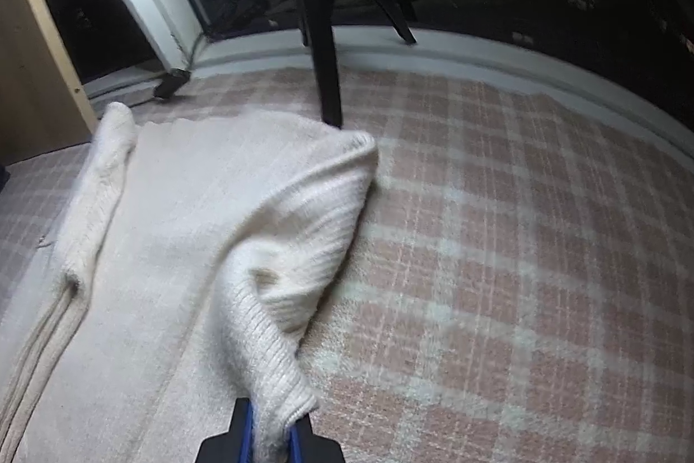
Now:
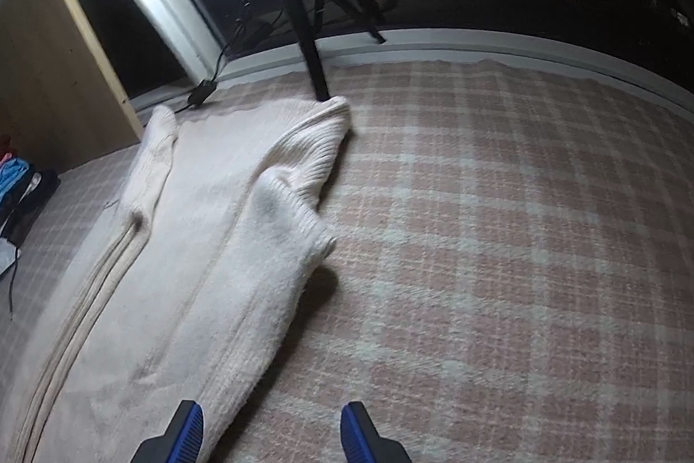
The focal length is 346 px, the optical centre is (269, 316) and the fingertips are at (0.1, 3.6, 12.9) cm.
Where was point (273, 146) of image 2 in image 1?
[260, 205]
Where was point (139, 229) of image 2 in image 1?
[74, 296]
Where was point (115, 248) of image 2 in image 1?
[47, 321]
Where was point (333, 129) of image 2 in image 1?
[353, 192]
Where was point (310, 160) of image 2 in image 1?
[314, 244]
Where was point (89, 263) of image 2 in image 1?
[19, 335]
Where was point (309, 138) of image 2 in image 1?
[317, 203]
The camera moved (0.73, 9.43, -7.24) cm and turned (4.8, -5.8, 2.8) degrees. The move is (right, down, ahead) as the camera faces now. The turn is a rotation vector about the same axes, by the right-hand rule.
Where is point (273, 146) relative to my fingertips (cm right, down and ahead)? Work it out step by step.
Same point in image 1: (260, 205)
Lens distortion: too large to triangulate
Depth ≈ 26.3 cm
Right of the camera ≈ 0.4 cm
Down from the camera ≈ -14.1 cm
From the fingertips = (right, down, depth) − fingertips = (0.4, -14.1, 26.3) − (0.1, 3.6, 12.9) = (0.3, -17.7, 13.4) cm
Is that point where the fingertips would close? no
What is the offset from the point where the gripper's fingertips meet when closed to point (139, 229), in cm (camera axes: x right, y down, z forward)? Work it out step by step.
Same point in image 1: (74, 296)
Lens distortion: large, but it has little effect on this depth
Without the rotation = (74, 296) rotated by (-4.8, 5.8, -2.8) degrees = (118, 334)
Shift in y = 334 − 229 = 105 px
Pixels from centre = 334 − 316 = 18 px
Depth = (focal length × move down − pixels from centre × move ahead) / shift = (346 × 9.43 − 18 × (-7.24)) / 105 = (3262.78 − (-130.32)) / 105 = 3393.1 / 105 = 32.3 cm
Right of the camera ≈ -13.1 cm
Down from the camera ≈ -8.7 cm
From the fingertips = (right, down, depth) − fingertips = (-13.1, -8.7, 32.3) − (0.1, 3.6, 12.9) = (-13.2, -12.3, 19.4) cm
Is that point where the fingertips would close? no
